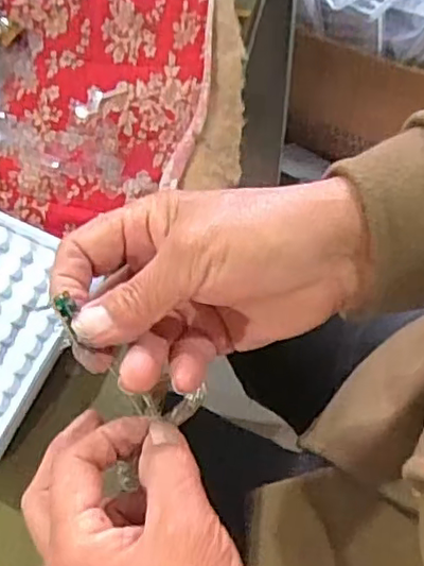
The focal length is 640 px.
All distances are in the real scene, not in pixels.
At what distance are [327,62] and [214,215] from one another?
0.754 metres

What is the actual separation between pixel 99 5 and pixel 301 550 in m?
0.355

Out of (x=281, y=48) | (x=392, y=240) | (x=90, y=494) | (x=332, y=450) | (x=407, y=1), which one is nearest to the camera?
(x=90, y=494)

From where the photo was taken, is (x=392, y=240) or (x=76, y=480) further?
(x=392, y=240)

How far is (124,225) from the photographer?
0.283 m

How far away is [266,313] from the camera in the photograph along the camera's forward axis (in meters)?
0.283

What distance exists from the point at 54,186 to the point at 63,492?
7.93 inches

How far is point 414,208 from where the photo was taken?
270mm

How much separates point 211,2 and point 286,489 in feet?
0.986

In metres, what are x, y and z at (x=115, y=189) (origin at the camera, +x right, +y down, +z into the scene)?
(-0.056, -0.051, 0.386)

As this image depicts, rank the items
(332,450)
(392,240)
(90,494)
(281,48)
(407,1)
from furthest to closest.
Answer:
(407,1)
(281,48)
(332,450)
(392,240)
(90,494)

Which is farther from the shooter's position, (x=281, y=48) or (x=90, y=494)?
(x=281, y=48)

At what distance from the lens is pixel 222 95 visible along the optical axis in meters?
0.406

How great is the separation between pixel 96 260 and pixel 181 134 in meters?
0.142

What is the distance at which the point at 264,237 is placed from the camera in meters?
0.256

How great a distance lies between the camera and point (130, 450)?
264 mm

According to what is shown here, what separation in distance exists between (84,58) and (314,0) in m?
0.611

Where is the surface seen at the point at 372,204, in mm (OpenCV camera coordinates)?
(65, -29, 266)

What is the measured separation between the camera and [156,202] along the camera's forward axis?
11.28 inches

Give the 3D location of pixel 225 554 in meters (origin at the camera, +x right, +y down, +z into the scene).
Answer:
(0.005, 0.099, 0.219)

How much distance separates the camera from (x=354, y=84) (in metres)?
0.960

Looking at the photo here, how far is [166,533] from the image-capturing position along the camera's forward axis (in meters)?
0.220

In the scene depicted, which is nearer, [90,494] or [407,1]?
[90,494]
